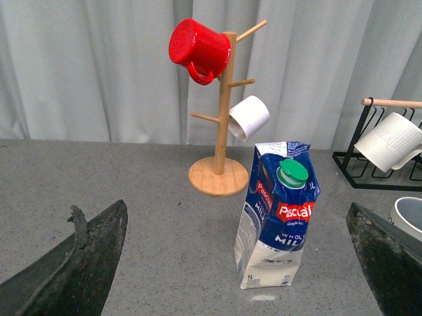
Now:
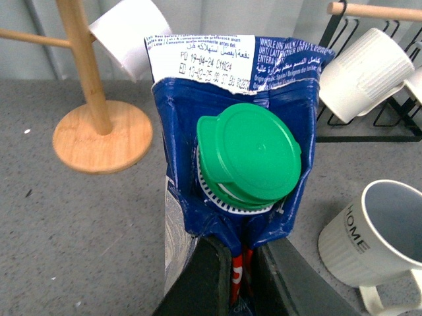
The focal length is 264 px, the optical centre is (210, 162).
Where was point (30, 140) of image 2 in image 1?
[174, 176]
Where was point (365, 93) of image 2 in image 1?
[394, 150]
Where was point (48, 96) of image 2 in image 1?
[179, 153]
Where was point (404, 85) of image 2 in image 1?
out of view
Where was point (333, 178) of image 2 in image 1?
[379, 212]
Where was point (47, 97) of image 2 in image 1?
[179, 153]
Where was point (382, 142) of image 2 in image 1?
[419, 192]
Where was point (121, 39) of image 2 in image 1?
[245, 118]
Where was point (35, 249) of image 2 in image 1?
[188, 231]
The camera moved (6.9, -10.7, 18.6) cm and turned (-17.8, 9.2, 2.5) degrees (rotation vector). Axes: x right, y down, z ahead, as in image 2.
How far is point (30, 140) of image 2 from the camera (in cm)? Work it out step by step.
Match in image 1: (174, 176)
Lens distortion: small
Corrected for the turn = (174, 176) rotated by (17.8, -9.2, -2.5) degrees = (126, 94)
Parallax in x = 126 − 30 = 96 px
Pixels from centre = 126 − 210 = -84 px
Depth = (focal length × move right − pixels from centre × move ahead) / parallax = (264 × 6.9 − (-84) × 18.6) / 96 = (1821.6 − (-1562.4)) / 96 = 3384 / 96 = 35.2 cm
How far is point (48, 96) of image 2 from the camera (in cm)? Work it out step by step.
Match in image 1: (179, 153)
Lens distortion: small
Corrected for the turn = (179, 153) rotated by (17.8, -9.2, -2.5) degrees = (129, 68)
Parallax in x = 129 − 48 = 81 px
Pixels from centre = 129 − 210 = -81 px
Depth = (focal length × move right − pixels from centre × move ahead) / parallax = (264 × 6.9 − (-81) × 18.6) / 81 = (1821.6 − (-1506.6)) / 81 = 3328.2 / 81 = 41.1 cm
